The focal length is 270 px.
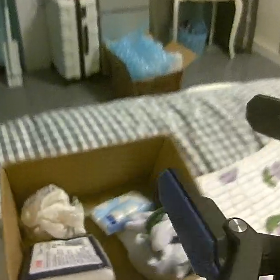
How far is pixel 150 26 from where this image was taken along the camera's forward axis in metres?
2.112

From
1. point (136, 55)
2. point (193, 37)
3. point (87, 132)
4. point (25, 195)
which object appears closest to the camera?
point (25, 195)

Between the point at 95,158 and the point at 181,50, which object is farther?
the point at 181,50

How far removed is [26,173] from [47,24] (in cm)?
186.3

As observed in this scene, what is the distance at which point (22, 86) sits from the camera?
1815 millimetres

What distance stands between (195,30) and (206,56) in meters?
0.302

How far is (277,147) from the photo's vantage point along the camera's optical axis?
1.656 feet

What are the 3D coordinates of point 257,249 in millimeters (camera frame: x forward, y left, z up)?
(81, -42, -37)

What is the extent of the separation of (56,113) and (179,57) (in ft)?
4.170

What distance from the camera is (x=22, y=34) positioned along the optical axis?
1794mm

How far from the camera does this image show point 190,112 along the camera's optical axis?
567mm

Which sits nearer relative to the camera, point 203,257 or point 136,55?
point 203,257

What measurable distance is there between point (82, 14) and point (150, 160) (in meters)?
1.451

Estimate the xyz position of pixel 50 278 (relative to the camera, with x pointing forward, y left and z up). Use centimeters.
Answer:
(20.4, 6.8, -12.2)

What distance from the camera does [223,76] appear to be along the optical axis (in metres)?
2.068

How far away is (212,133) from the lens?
0.527 metres

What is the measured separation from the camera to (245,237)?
0.282 ft

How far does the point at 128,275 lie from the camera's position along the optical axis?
1.039 feet

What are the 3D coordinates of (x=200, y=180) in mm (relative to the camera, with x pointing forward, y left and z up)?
(450, -105, -69)

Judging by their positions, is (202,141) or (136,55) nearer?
(202,141)

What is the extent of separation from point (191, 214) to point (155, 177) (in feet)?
0.993

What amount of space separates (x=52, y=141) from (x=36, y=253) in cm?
24.1

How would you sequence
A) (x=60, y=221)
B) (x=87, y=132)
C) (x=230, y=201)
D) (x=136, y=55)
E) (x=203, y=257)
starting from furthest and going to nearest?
(x=136, y=55) → (x=87, y=132) → (x=230, y=201) → (x=60, y=221) → (x=203, y=257)
